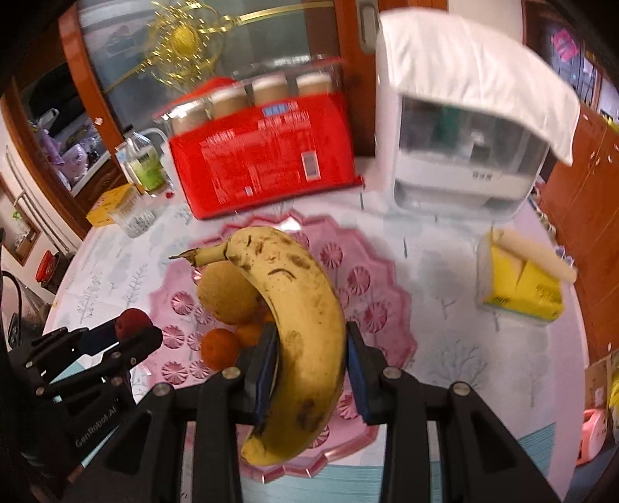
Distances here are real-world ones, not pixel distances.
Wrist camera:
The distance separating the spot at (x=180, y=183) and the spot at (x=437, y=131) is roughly 0.387 m.
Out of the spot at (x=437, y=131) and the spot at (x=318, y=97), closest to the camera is the spot at (x=437, y=131).
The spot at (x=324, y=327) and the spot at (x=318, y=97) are 0.320 m apart.
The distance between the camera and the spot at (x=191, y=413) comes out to 0.063 m.
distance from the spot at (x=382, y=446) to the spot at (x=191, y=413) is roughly 0.207 m
